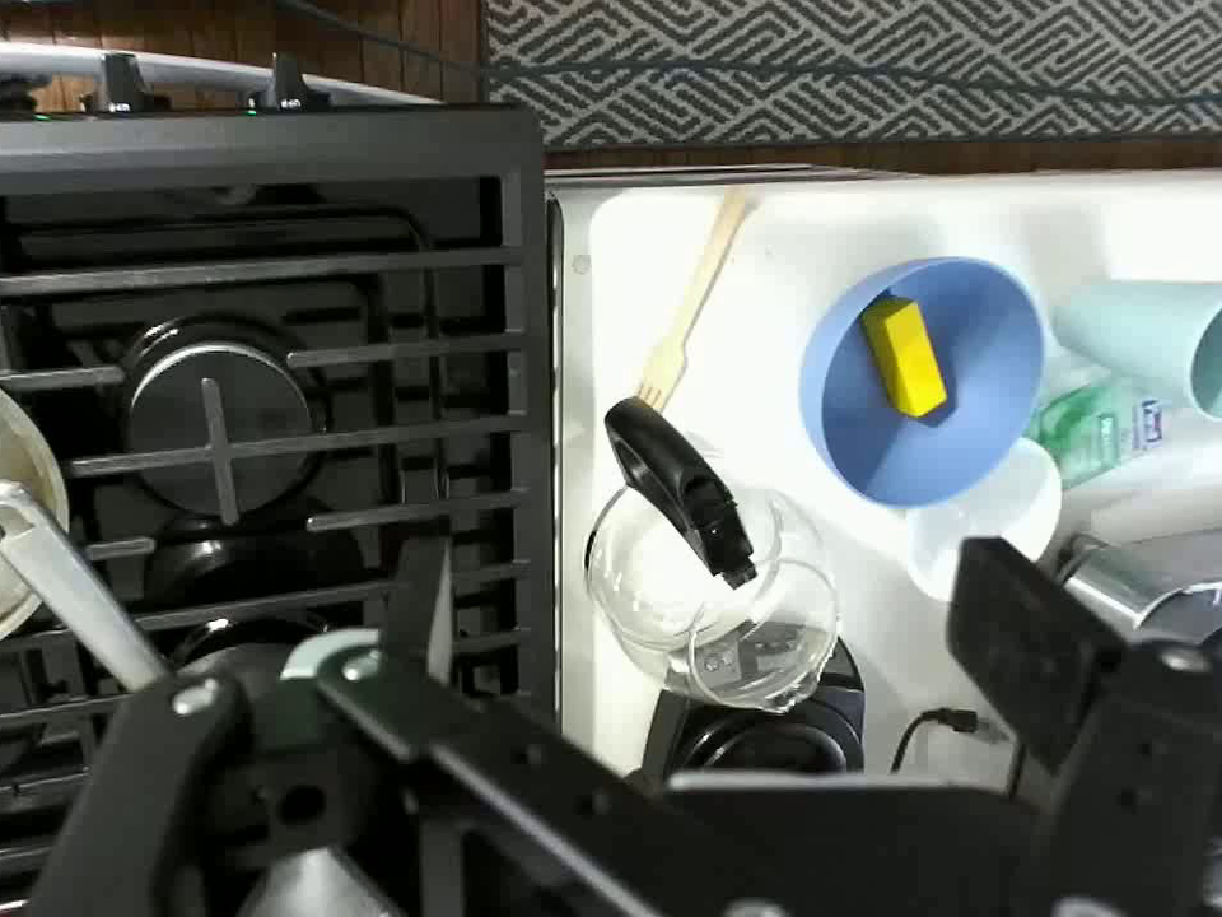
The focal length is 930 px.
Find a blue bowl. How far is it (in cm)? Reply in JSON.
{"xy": [908, 460], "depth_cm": 65.9}
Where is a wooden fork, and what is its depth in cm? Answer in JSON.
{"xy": [665, 364], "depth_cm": 62.7}
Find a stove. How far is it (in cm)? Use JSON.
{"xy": [285, 250], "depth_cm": 53.9}
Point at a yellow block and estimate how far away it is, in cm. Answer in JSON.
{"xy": [891, 320], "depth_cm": 62.6}
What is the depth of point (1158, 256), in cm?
69.4
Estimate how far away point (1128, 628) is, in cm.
66.8
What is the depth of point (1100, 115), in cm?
168.7
